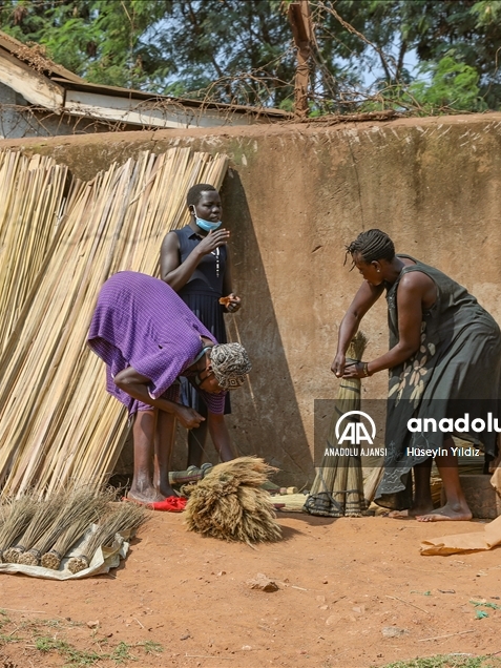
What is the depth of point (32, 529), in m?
4.68
